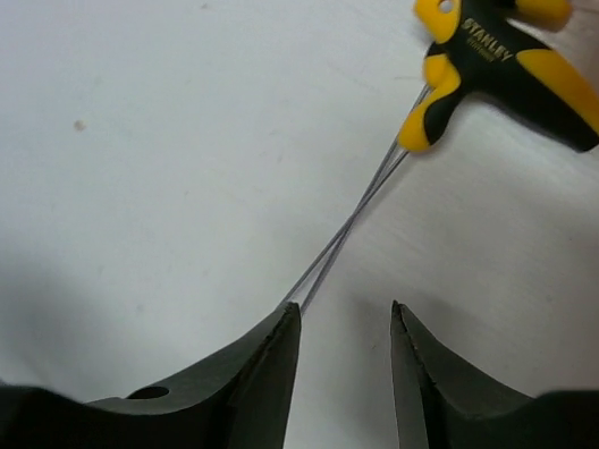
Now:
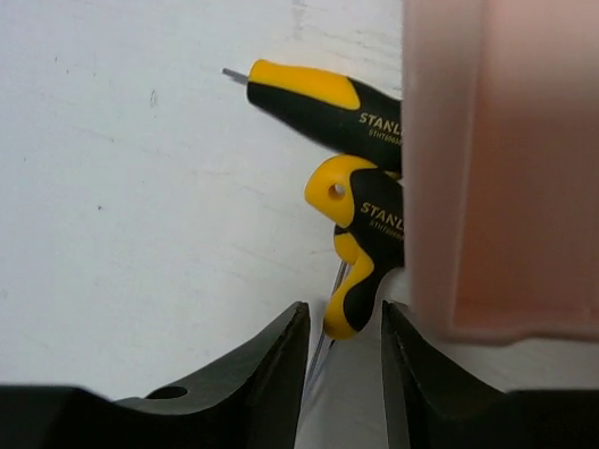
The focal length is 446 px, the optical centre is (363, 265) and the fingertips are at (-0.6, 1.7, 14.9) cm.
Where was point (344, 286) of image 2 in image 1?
[427, 101]
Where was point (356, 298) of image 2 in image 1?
[437, 112]
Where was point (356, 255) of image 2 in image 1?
[443, 76]
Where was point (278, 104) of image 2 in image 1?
out of view
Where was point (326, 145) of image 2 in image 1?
out of view
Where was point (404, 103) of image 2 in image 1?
out of view
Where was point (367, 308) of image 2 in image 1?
[442, 125]
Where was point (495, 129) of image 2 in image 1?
out of view
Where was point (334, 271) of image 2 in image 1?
[414, 97]
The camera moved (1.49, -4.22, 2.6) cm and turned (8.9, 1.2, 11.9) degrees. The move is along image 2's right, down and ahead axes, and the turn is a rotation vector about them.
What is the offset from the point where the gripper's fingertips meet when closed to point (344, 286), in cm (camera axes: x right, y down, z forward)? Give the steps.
In image 1: (427, 101)
Lens distortion: small
Corrected for the turn = (427, 101) rotated by (-8.9, -1.2, -11.9) degrees = (388, 168)
Parallax in y = 168 - 286 = -118 px
Pixels from centre = 168 - 265 = -97 px
Depth = (focal length * move down - pixels from centre * move ahead) / parallax = (446 * (-4.22) - (-97) * 2.6) / (-118) = (-1882.12 - (-252.2)) / (-118) = -1629.92 / (-118) = 13.8 cm
Right of the camera = (x - centre x) * depth / focal length = (344 - 363) * 13.8 / 446 = -0.6 cm
Down from the camera = (y - centre y) * depth / focal length = (286 - 265) * 13.8 / 446 = 0.6 cm
From the fingertips = (right, down, depth) - fingertips = (-0.6, 0.6, 13.8) - (-0.6, 1.7, 14.9) = (0.0, -1.1, -1.1) cm
Is that point where the fingertips would close? maybe
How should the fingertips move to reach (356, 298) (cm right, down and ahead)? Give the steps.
In image 1: (437, 112)
Lens distortion: small
Corrected for the turn = (437, 112) rotated by (-8.9, -1.2, -11.9) degrees = (400, 176)
Parallax in y = 176 - 298 = -122 px
Pixels from centre = 176 - 265 = -89 px
Depth = (focal length * move down - pixels from centre * move ahead) / parallax = (446 * (-4.22) - (-89) * 2.6) / (-122) = (-1882.12 - (-231.4)) / (-122) = -1650.72 / (-122) = 13.5 cm
Right of the camera = (x - centre x) * depth / focal length = (356 - 363) * 13.5 / 446 = -0.2 cm
Down from the camera = (y - centre y) * depth / focal length = (298 - 265) * 13.5 / 446 = 1.0 cm
From the fingertips = (right, down, depth) - fingertips = (-0.2, 1.0, 13.5) - (-0.6, 1.7, 14.9) = (0.4, -0.7, -1.4) cm
Is that point where the fingertips would close? maybe
